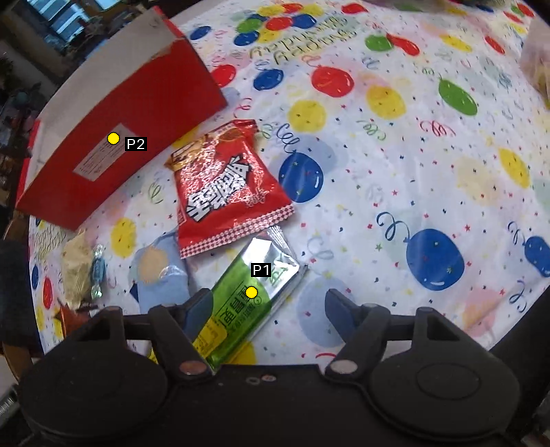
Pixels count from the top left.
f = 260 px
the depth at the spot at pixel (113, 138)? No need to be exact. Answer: 216 mm
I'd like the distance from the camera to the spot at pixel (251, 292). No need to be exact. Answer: 182 mm
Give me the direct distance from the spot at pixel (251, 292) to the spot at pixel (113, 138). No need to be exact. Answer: 207 mm
